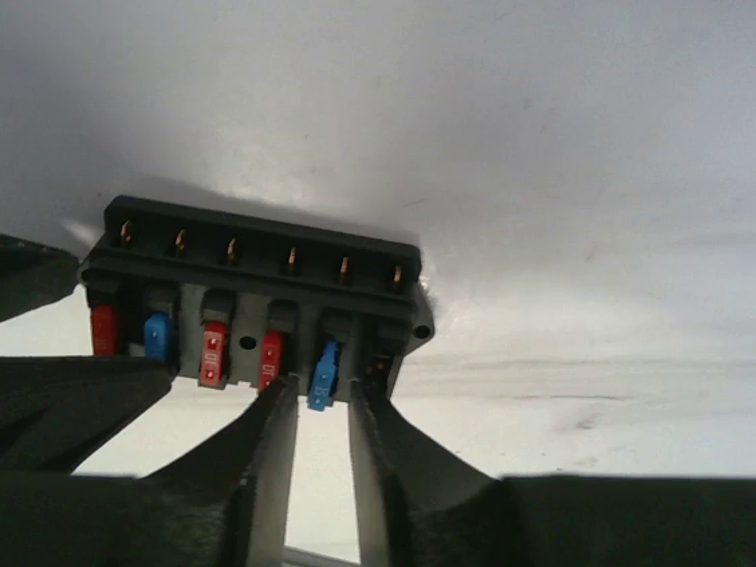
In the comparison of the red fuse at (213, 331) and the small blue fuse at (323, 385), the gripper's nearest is the small blue fuse.
